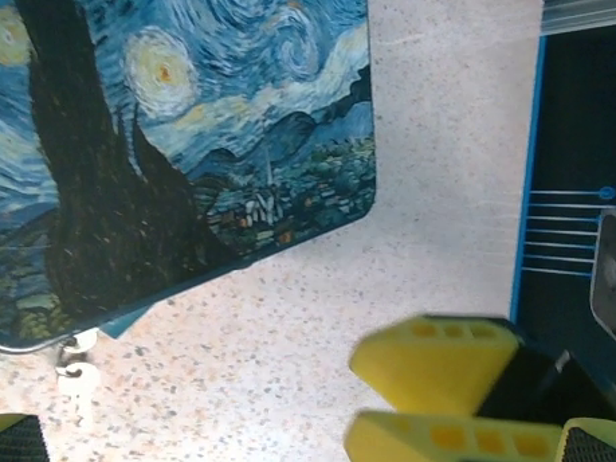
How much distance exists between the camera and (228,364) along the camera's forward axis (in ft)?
0.896

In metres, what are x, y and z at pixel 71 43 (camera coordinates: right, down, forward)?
(-0.055, -0.043, 0.120)

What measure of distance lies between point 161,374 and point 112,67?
154 millimetres

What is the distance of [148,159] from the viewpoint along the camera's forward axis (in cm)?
13.8

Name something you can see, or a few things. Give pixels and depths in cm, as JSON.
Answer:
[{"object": "padlock", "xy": [75, 370], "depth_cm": 20.3}, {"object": "box", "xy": [129, 105], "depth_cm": 13.3}]

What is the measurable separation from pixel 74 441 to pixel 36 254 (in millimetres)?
124

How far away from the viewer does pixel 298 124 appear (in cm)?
18.9

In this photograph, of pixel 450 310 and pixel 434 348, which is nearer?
pixel 434 348

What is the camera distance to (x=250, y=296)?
28.4 cm

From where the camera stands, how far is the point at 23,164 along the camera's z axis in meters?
0.112

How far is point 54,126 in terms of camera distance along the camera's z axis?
0.385ft

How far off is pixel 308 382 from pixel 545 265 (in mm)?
530

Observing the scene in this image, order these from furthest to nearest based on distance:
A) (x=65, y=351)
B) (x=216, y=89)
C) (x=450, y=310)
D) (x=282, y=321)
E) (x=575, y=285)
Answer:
(x=575, y=285), (x=450, y=310), (x=282, y=321), (x=65, y=351), (x=216, y=89)

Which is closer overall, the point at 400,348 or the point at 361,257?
the point at 400,348

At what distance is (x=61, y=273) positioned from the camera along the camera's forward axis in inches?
4.73

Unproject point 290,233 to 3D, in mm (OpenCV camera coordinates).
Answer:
(-6, 1, 189)

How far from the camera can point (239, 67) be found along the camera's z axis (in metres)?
0.164

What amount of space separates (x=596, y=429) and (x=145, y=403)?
0.196 meters
